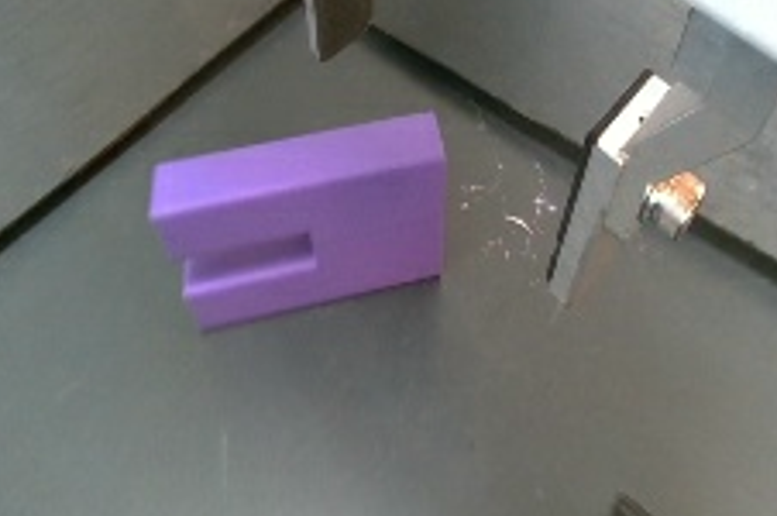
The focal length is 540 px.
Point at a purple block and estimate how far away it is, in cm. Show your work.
Location: (263, 228)
Opposite edges: (170, 249), (446, 194)
Span in pixels = √((446 - 170)² + (249 - 194)²) = 281 px
Real span ≈ 9.8 cm
Depth = focal length × real span / span in pixels = 540 × 9.8 / 281 = 18.8 cm
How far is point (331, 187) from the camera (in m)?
0.184
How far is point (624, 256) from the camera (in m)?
0.231
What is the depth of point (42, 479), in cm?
18.7
